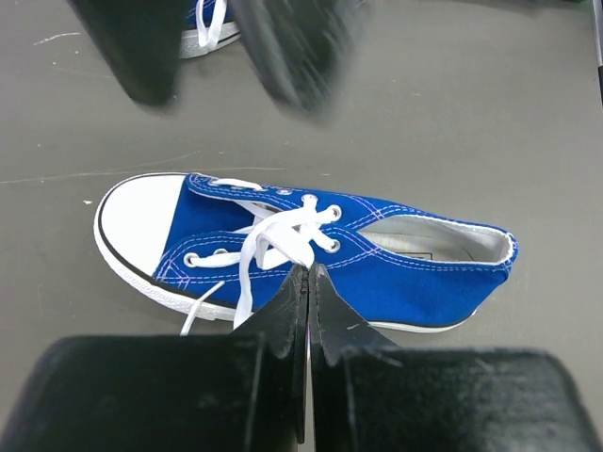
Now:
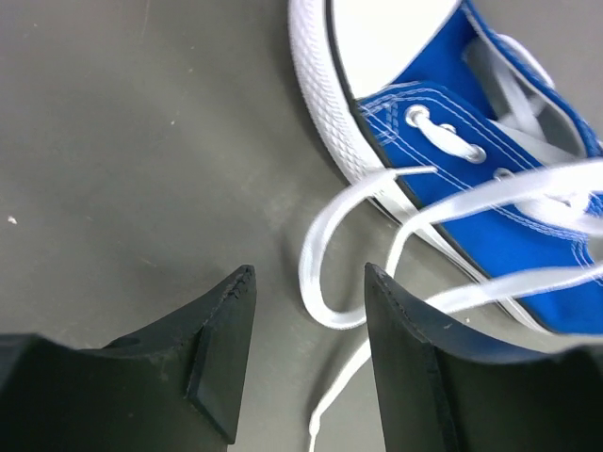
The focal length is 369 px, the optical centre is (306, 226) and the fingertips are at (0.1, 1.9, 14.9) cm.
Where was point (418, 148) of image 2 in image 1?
[207, 275]
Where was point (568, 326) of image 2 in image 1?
[442, 316]
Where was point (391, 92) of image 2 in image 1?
[165, 259]
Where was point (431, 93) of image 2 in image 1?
[188, 243]
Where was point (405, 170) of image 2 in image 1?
[208, 292]
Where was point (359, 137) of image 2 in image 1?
[168, 293]
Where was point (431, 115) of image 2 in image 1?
[199, 253]
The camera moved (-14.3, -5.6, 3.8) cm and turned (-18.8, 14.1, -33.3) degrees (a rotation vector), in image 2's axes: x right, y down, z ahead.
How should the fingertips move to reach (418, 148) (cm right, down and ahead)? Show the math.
Same point in image 1: (207, 275)
Lens distortion: small
Corrected for the turn = (207, 275) rotated by (18.8, -14.1, 33.3) degrees = (124, 56)
Parallax in x = 124 - 418 = -294 px
Pixels from centre = 124 - 306 = -182 px
Depth = (focal length * move right - pixels from centre * move ahead) / parallax = (369 * (-14.3) - (-182) * 3.8) / (-294) = (-5276.7 - (-691.6)) / (-294) = -4585.1 / (-294) = 15.6 cm
Right of the camera = (x - centre x) * depth / focal length = (418 - 306) * 15.6 / 369 = 4.7 cm
Down from the camera = (y - centre y) * depth / focal length = (148 - 226) * 15.6 / 369 = -3.3 cm
Offset = (right, down, depth) - fingertips = (4.7, -3.3, 15.6) - (0.1, 1.9, 14.9) = (4.6, -5.2, 0.7) cm
Between the fingers? no
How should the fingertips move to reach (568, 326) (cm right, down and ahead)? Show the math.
Same point in image 1: (442, 316)
Lens distortion: small
Corrected for the turn = (442, 316) rotated by (18.8, -14.1, 33.3) degrees = (314, 228)
Parallax in x = 314 - 568 = -254 px
Pixels from centre = 314 - 306 = 8 px
Depth = (focal length * move right - pixels from centre * move ahead) / parallax = (369 * (-14.3) - 8 * 3.8) / (-254) = (-5276.7 - 30.4) / (-254) = -5307.1 / (-254) = 20.9 cm
Right of the camera ≈ 15.1 cm
Down from the camera ≈ 5.7 cm
Offset = (right, down, depth) - fingertips = (15.1, 5.7, 20.9) - (0.1, 1.9, 14.9) = (15.0, 3.8, 6.0) cm
Between the fingers? no
